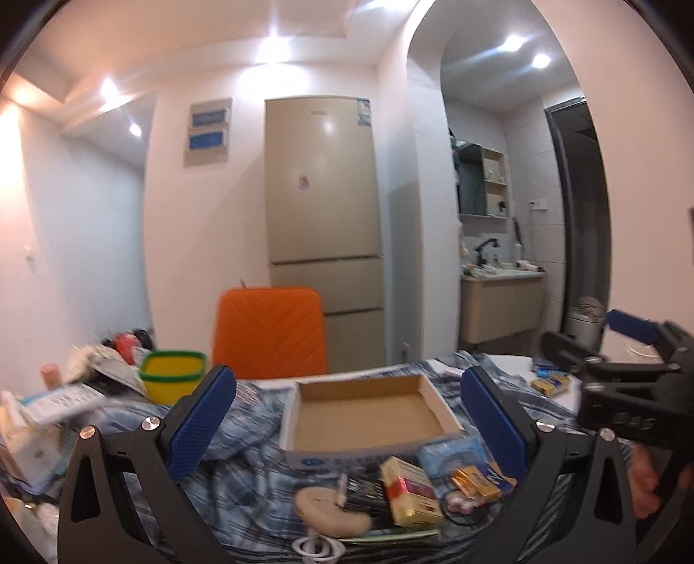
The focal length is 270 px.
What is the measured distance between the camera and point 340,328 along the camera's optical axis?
1.231 metres

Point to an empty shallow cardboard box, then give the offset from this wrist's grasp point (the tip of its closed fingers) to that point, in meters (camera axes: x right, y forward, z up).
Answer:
(369, 417), offset (0.039, 0.280, -0.179)

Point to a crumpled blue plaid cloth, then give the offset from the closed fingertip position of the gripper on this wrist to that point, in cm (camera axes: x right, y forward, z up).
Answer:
(243, 438), offset (-14.2, 17.8, -17.2)

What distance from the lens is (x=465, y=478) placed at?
213 millimetres

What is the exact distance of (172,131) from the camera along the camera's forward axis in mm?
1327

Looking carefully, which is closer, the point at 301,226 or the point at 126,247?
the point at 301,226

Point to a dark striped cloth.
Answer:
(260, 534)

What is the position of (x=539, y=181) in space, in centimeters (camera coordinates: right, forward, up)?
(157.9, 161.5, 88.2)

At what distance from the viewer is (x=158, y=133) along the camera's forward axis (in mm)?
1301

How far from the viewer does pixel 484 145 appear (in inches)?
71.78

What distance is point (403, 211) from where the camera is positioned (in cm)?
152.5

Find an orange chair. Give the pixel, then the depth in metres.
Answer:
(269, 334), 0.751 metres

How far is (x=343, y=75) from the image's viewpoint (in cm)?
151.2

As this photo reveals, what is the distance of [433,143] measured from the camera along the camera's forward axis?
128.1cm

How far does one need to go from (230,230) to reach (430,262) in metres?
1.202

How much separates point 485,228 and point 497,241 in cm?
26.3

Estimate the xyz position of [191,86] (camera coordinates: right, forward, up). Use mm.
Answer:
(-1146, 1281, 1499)

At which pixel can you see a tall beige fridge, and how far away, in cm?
[325, 217], 115.0 cm

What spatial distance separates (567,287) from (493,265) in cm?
66.2

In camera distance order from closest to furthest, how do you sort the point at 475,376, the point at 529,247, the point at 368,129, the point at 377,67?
the point at 475,376, the point at 368,129, the point at 377,67, the point at 529,247

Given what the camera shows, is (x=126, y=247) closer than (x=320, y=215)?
No

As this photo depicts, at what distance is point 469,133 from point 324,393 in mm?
2271
